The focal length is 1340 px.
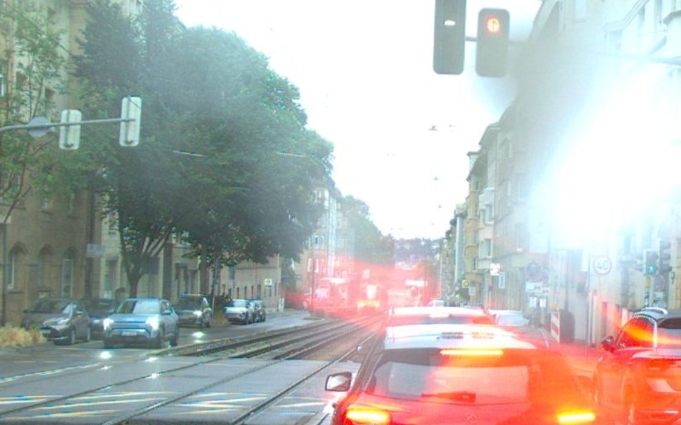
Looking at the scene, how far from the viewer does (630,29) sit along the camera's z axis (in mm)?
46848

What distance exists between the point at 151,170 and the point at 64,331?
12.0 metres

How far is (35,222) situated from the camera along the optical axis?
56.5 m

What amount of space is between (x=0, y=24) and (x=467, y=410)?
36.7 meters

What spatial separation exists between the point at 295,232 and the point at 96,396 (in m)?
58.3

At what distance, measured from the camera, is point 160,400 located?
67.2ft

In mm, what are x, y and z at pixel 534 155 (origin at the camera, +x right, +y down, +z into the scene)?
(10614, -3003, 72806)

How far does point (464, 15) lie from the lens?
71.9 ft

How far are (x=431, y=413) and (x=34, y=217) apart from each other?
50.6m

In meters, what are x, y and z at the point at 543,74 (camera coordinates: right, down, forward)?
(11.08, -7.22, 72.78)

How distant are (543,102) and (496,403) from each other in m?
66.3

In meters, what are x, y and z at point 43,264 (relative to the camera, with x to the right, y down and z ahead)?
(-12.81, 2.19, 59.42)

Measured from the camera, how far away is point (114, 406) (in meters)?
18.9

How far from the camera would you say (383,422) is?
758 cm

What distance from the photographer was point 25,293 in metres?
55.7

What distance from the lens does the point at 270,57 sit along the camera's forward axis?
8077 centimetres

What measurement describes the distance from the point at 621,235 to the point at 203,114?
2018 centimetres

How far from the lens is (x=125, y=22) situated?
59.2 meters
